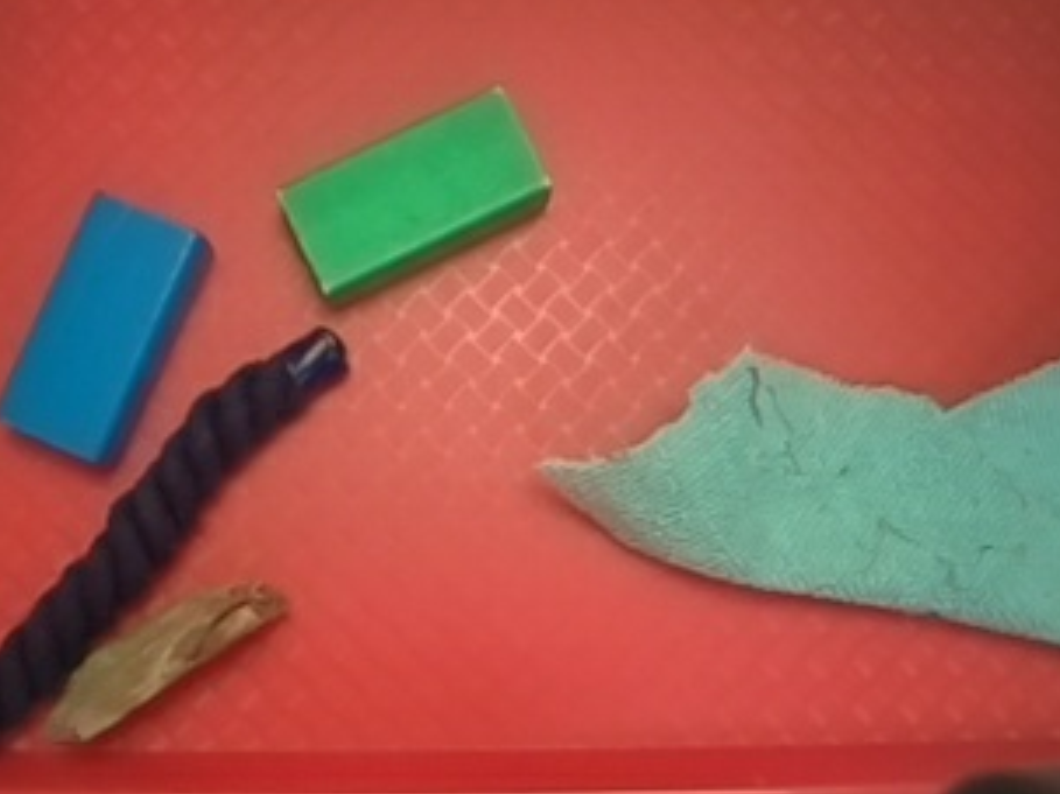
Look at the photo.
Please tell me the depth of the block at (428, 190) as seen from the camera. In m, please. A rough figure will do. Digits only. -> 0.28
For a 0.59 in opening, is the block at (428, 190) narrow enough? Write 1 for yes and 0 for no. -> 0
